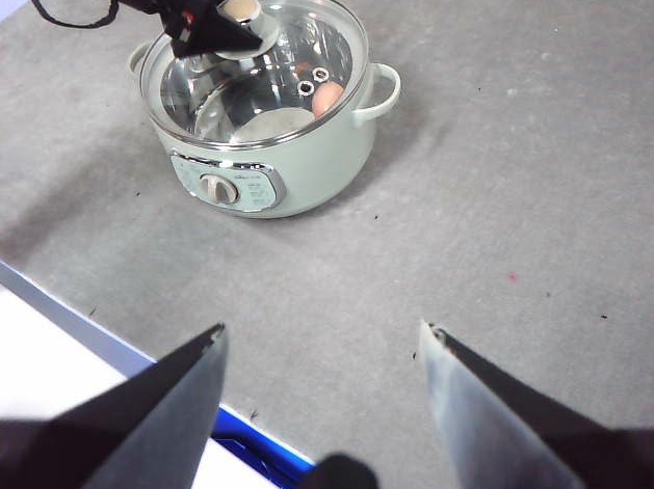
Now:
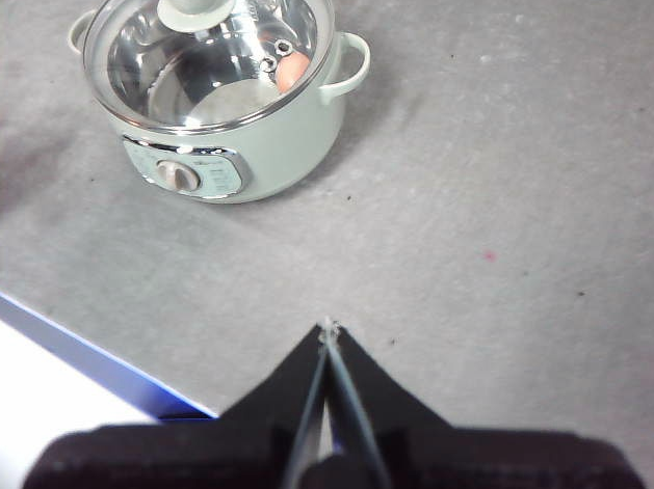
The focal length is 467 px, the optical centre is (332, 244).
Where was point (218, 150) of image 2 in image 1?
[257, 165]
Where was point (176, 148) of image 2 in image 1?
[218, 163]
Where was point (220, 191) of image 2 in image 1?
[256, 204]
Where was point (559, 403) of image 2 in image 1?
hidden
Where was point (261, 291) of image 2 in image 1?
[289, 301]
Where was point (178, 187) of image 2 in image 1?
[218, 199]
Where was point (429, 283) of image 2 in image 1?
[452, 301]
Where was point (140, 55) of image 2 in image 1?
[191, 81]
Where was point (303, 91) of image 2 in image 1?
[336, 114]
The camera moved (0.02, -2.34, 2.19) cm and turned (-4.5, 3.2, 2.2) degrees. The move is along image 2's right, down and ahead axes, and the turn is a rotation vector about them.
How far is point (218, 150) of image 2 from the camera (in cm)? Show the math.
Match in image 1: (257, 165)
Lens distortion: small
Without the rotation = (257, 165) rotated by (4.5, -3.2, -2.2) degrees = (225, 129)
Shift in y = 129 - 150 = -21 px
Pixels from centre = 129 - 244 = -115 px
Depth = (focal length × move down - pixels from centre × move ahead) / shift = (467 × (-2.34) - (-115) × 2.19) / (-21) = (-1092.78 - (-251.85)) / (-21) = -840.93 / (-21) = 40.0 cm
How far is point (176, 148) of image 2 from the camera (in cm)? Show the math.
Match in image 1: (218, 163)
Lens distortion: small
Without the rotation = (218, 163) rotated by (4.5, -3.2, -2.2) degrees = (184, 128)
Shift in y = 128 - 148 = -20 px
Pixels from centre = 128 - 244 = -116 px
Depth = (focal length × move down - pixels from centre × move ahead) / shift = (467 × (-2.34) - (-116) × 2.19) / (-20) = (-1092.78 - (-254.04)) / (-20) = -838.74 / (-20) = 41.9 cm
